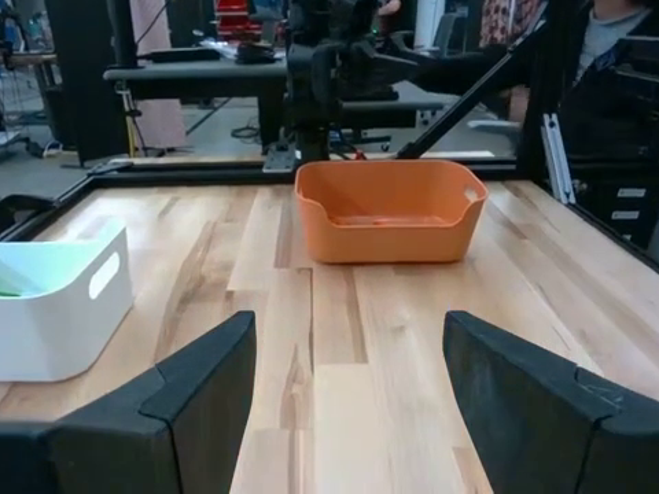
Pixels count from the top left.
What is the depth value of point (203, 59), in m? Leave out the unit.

1.213

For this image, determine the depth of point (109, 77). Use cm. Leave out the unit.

100.3

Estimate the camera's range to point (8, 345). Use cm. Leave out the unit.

30.5

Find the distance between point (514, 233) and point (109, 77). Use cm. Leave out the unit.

93.8

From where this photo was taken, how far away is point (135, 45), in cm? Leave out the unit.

103.7

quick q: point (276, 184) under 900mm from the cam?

Yes

